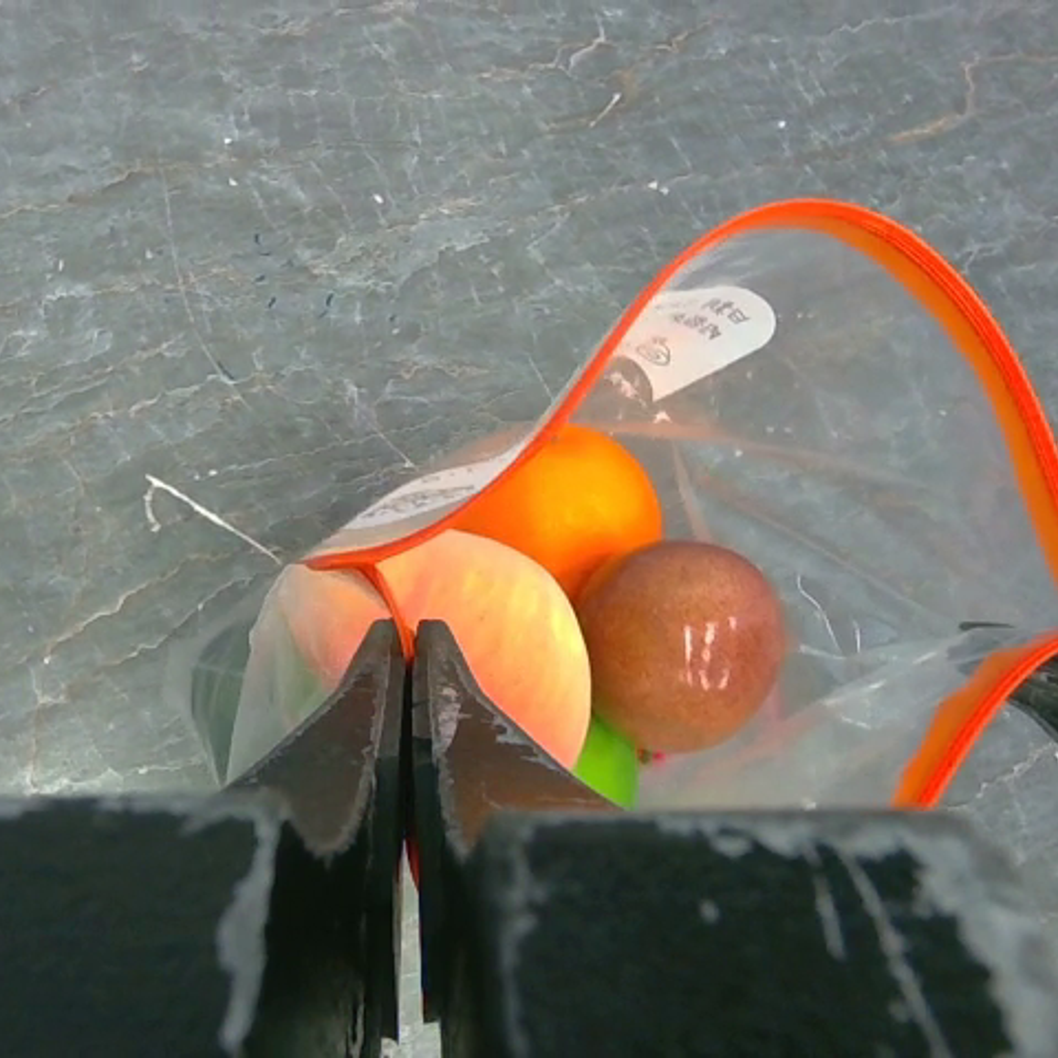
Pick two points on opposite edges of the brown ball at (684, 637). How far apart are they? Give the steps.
True size ~ 6.0 cm
Edge pixels: (668, 543), (703, 747)
Size in pixels = sqrt((703 - 668)**2 + (747 - 543)**2) = 207 px
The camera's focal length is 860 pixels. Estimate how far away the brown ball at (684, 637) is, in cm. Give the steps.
Distance from the camera = focal length * true size / size in pixels = 860 * 6.0 / 207 = 24.9 cm
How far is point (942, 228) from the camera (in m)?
0.53
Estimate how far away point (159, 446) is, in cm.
37.8
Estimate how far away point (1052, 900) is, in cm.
42.5
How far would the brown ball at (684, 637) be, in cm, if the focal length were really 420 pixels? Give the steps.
Distance from the camera = focal length * true size / size in pixels = 420 * 6.0 / 207 = 12.2 cm
